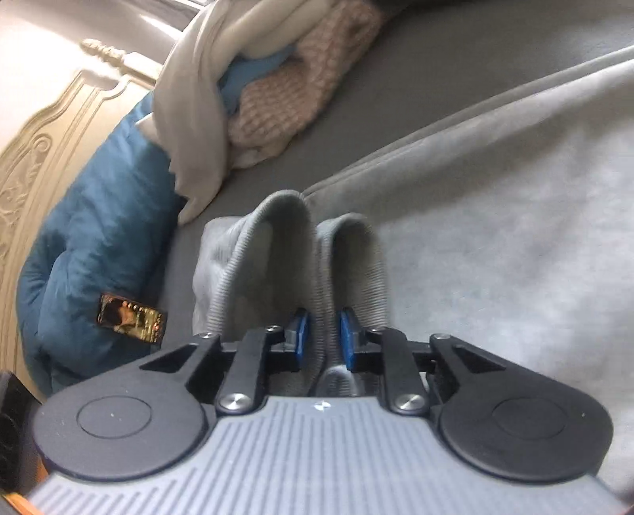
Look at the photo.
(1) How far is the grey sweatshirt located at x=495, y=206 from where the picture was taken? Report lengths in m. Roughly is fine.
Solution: 0.13 m
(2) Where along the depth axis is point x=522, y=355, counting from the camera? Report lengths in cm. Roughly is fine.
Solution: 10 cm
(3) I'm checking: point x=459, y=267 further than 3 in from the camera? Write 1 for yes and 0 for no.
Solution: 1
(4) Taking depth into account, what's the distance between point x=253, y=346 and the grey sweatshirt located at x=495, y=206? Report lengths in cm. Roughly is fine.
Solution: 13 cm
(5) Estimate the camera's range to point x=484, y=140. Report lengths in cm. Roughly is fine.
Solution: 15 cm
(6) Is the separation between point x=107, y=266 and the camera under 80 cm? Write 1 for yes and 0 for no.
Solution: 1
